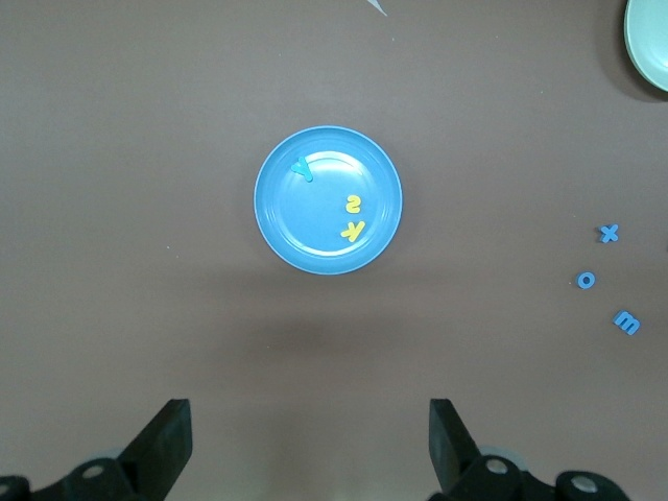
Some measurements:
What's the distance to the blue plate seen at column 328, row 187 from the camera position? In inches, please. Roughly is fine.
22 in
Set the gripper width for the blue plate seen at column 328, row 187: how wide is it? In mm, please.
195 mm
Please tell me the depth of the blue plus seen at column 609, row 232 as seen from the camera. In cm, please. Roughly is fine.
58 cm
